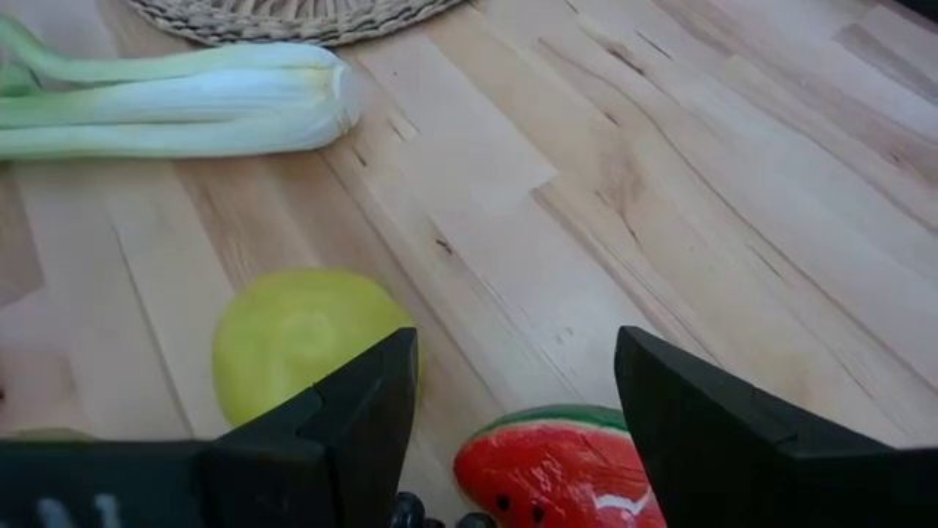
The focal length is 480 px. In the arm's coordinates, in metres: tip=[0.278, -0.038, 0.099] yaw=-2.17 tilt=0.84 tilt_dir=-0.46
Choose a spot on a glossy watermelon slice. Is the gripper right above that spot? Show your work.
Glossy watermelon slice: pixel (550, 470)
Spot straight below the gripper: (537, 408)
Error right in the image ≈ 0.003 m
Error up in the image ≈ -0.021 m
Image right, in the arm's axes = (cos(yaw), sin(yaw)) = (cos(-2.17), sin(-2.17)) = (-0.564, -0.826)
Image up, in the arm's axes = (-sin(yaw), cos(yaw)) = (0.826, -0.564)
Move = error right * image right + error up * image up = 0.003 * (-0.564, -0.826) + (-0.021) * (0.826, -0.564) = (-0.019, 0.009) m
Target = tip + move = (0.278, -0.038) + (-0.019, 0.009) = (0.259, -0.029) m
Length of the move = sqrt((-0.019)^2 + 0.009^2) = 0.021 m
Lined up (within 0.02 m)? 0.021 >= 0.02, so no
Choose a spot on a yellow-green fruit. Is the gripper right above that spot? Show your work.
Yellow-green fruit: pixel (299, 338)
Spot straight below the gripper: (537, 408)
Error right in the image ≈ -0.075 m
Error up in the image ≈ 0.018 m
Image right, in the arm's axes = (cos(yaw), sin(yaw)) = (cos(-2.17), sin(-2.17)) = (-0.564, -0.826)
Image up, in the arm's axes = (-sin(yaw), cos(yaw)) = (0.826, -0.564)
Move = error right * image right + error up * image up = -0.075 * (-0.564, -0.826) + 0.018 * (0.826, -0.564) = (0.057, 0.052) m
Target = tip + move = (0.278, -0.038) + (0.057, 0.052) = (0.335, 0.014) m
Length of the move = sqrt(0.057^2 + 0.052^2) = 0.077 m
Lined up (within 0.02 m)? 0.077 >= 0.02, so no
